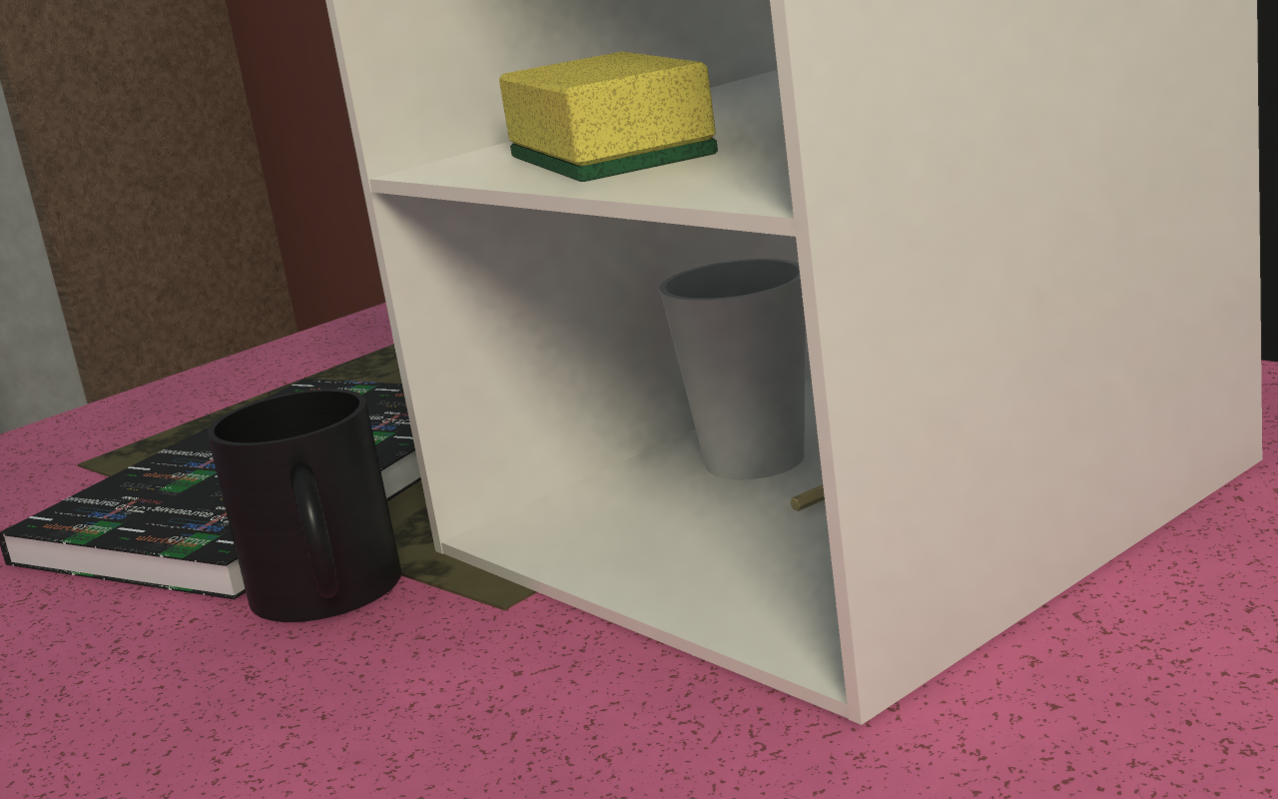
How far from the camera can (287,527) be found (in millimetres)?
670

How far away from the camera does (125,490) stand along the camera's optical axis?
0.828 metres

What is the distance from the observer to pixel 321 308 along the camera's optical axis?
274.8cm

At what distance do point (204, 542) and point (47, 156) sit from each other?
194.2cm

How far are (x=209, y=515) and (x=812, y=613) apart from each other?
0.328 m

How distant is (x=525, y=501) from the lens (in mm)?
762

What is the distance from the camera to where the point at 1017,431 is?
1.885ft

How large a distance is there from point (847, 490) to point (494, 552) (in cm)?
24.2

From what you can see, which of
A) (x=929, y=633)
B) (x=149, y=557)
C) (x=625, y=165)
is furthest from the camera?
(x=149, y=557)

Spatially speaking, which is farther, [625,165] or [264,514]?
[264,514]

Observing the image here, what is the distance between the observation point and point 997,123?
53.8 centimetres

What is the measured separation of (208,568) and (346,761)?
188 millimetres

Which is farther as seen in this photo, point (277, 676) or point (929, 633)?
point (277, 676)

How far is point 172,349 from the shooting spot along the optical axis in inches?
105.21

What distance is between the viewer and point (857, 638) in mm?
531

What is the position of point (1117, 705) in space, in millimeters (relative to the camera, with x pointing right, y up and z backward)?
(165, -105, -532)

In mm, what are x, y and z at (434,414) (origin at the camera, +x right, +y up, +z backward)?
(-95, -7, -719)
